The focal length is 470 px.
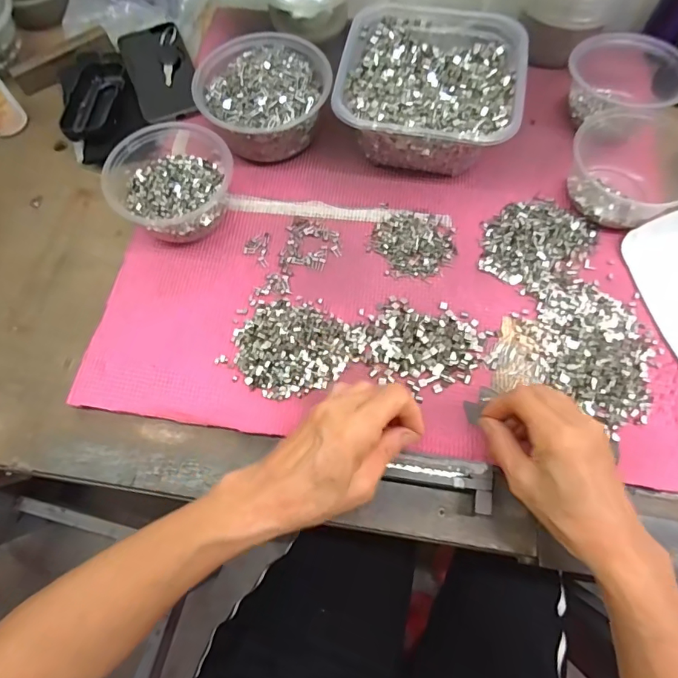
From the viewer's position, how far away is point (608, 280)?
0.436 metres

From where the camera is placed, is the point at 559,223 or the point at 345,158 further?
the point at 345,158

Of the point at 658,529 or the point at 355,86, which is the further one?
the point at 355,86

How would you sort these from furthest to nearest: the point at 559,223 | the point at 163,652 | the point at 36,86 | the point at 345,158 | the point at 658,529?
the point at 163,652 → the point at 36,86 → the point at 345,158 → the point at 559,223 → the point at 658,529

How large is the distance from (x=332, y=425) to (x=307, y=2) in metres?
0.477

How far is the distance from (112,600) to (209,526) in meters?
0.068

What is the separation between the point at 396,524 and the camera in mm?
372

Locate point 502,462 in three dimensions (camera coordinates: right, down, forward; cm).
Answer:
(11.8, 8.9, 33.6)

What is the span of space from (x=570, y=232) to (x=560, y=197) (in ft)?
0.159

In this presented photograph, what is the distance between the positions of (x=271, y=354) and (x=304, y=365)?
0.031 meters

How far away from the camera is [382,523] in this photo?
372 millimetres

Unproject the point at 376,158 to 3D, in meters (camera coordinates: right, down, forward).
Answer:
(0.038, -0.185, 0.480)

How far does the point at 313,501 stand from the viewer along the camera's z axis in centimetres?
29.3

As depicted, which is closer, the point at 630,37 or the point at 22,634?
the point at 22,634

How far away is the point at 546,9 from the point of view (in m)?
0.510

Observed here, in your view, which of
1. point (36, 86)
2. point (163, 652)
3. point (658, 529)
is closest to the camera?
point (658, 529)

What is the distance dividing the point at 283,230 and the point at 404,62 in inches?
8.76

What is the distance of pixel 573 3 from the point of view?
0.504 m

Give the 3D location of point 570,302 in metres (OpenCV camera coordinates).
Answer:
(0.210, -0.033, 0.424)

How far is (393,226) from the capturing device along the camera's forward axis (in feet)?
1.514

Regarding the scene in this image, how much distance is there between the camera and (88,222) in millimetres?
485

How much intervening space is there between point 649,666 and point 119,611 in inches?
12.30

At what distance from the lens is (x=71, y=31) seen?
1.891 feet
